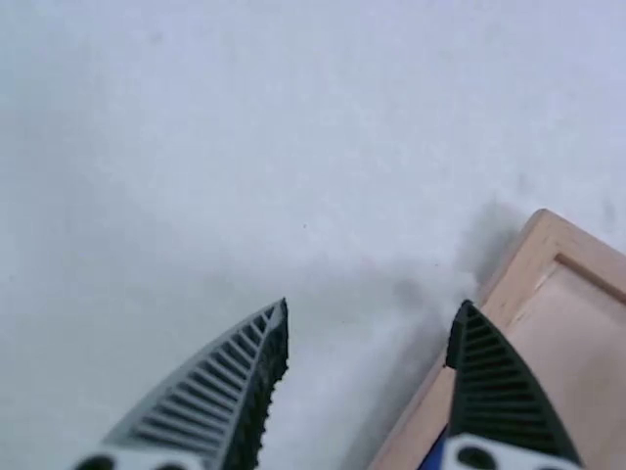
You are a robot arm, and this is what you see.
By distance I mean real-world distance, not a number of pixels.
Measured point to point, the point at (370, 277) and the point at (96, 101) are 0.119 m apart.
The camera is separated from the point at (370, 277) by 0.149 m.
The range from the camera to the point at (440, 290) is 0.146 m.
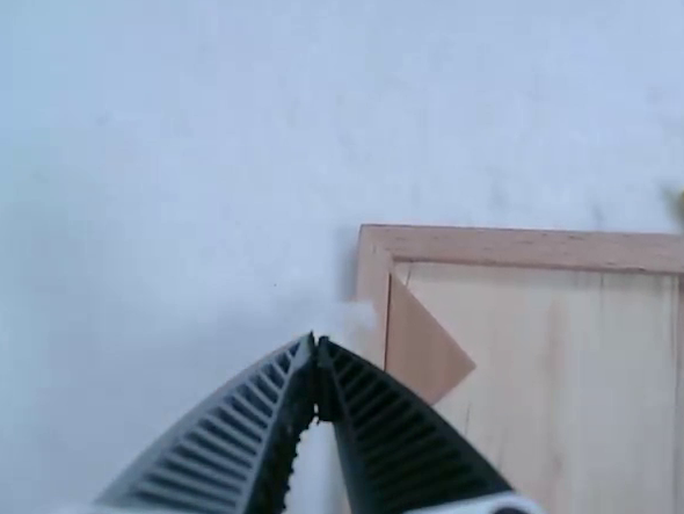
Measured point to point, the point at (297, 267) and the point at (601, 490) are 0.108 m apart.
The camera is separated from the point at (41, 255) by 0.189 m.
The range from the camera to the point at (536, 395) is 0.149 m.
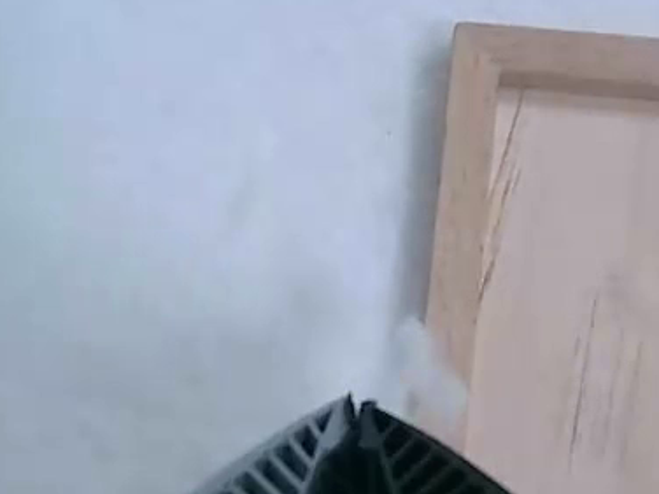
Measured point to point, the point at (361, 389) and the point at (51, 363) are 0.064 m apart.
The camera is separated from the point at (142, 491) by 0.161 m.
The range from the camera to the point at (51, 363) is 0.167 m.
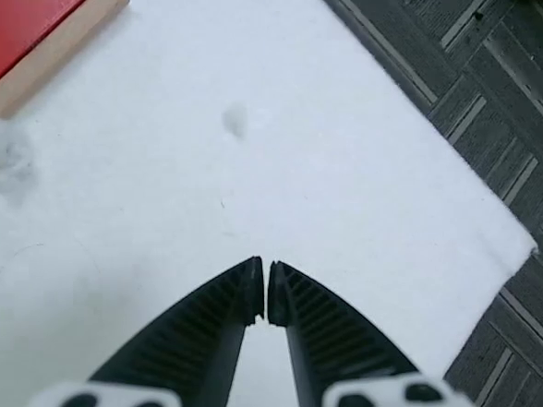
Measured point to point, the point at (524, 85) and the point at (285, 105) are 1.316 m apart.
The camera is separated from the point at (488, 153) by 1.201 m.
The range from the camera to the point at (327, 122) is 0.221 m.
